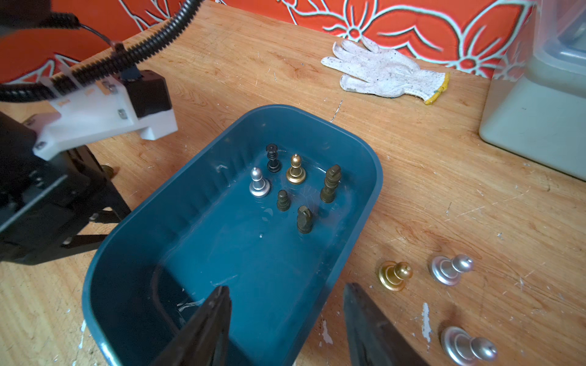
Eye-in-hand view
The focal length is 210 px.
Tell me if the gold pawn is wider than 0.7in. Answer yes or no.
yes
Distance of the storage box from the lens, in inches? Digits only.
8.6
